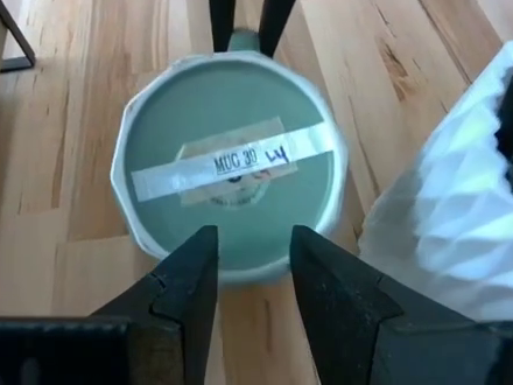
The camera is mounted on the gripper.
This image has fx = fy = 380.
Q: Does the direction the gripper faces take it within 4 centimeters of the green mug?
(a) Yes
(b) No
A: (a)
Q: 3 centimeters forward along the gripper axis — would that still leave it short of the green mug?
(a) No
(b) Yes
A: (a)
